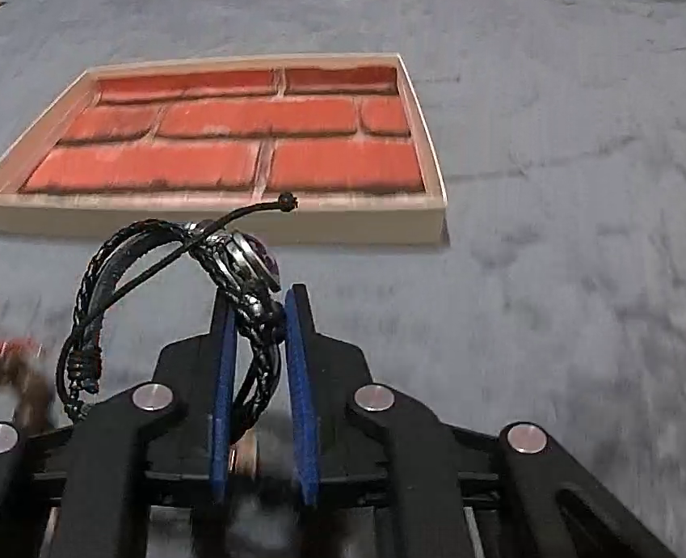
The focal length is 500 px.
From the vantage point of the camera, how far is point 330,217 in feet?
0.96

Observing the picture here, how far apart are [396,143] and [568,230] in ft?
0.52

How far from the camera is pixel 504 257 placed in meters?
0.31

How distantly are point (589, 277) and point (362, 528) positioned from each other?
0.20 m

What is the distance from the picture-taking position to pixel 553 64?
1.690ft

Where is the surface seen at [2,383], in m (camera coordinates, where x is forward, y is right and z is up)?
(0.228, -0.182, -0.068)

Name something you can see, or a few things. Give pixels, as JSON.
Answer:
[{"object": "tray", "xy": [206, 219]}, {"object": "black braided bracelet", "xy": [173, 263]}]

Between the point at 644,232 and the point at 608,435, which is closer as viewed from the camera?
the point at 608,435

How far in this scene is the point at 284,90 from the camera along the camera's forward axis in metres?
0.47

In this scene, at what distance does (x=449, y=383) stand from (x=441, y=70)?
1.250ft

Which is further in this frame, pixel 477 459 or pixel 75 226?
pixel 75 226

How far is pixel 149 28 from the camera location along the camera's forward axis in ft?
2.04

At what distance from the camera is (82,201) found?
28.6cm

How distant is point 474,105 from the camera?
1.480ft

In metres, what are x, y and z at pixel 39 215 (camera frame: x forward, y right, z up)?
(0.292, -0.203, 0.036)

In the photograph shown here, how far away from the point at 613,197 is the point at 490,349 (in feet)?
0.59

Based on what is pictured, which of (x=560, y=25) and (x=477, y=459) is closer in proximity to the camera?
(x=477, y=459)

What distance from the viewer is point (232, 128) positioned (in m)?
0.41
